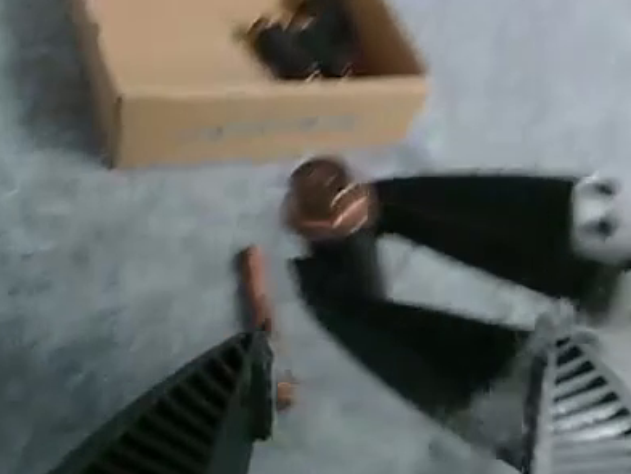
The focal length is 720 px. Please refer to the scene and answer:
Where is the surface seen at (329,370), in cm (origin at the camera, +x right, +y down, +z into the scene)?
(0.6, 5.6, 30.5)

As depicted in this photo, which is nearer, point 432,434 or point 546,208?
point 546,208

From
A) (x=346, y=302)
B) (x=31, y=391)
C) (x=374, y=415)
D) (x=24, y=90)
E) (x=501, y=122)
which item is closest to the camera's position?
(x=346, y=302)

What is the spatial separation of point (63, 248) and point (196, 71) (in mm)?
129

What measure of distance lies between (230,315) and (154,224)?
0.055 metres

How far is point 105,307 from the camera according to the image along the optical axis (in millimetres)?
292

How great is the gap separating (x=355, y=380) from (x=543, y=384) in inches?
7.90

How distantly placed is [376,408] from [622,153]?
9.91 inches

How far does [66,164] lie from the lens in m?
0.325

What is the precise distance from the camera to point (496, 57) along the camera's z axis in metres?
0.468

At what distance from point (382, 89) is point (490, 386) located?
222 mm

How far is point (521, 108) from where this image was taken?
0.444m

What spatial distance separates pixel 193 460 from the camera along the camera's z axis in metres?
0.096

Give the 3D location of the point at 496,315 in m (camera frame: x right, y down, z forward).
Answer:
(0.087, 0.038, 0.346)

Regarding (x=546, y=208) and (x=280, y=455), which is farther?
(x=280, y=455)

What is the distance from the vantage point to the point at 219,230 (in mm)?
329

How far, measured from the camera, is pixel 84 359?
0.278 m

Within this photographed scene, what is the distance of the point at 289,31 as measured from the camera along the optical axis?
40.0cm

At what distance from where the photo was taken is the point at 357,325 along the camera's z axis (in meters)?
0.160

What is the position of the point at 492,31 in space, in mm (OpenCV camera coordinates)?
(118, -138, 483)

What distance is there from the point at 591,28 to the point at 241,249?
0.342 m

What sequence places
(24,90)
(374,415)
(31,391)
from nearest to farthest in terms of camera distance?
(31,391), (374,415), (24,90)

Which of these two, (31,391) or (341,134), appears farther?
(341,134)
